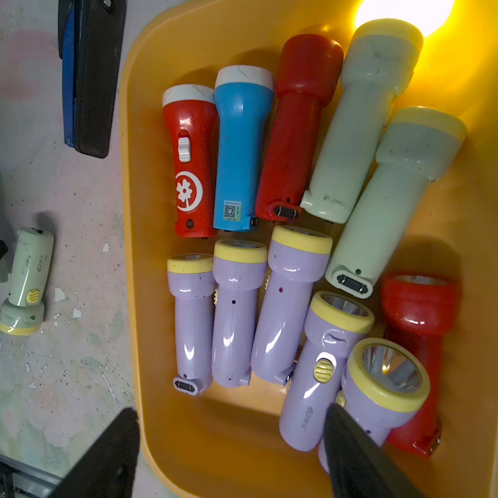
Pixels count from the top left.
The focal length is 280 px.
Input: Distance between end-effector fingertips and the tray at pixel (494,302)? Tell me briefly.
Output: The tray at pixel (494,302) is located 17.0 centimeters from the end effector's fingertips.
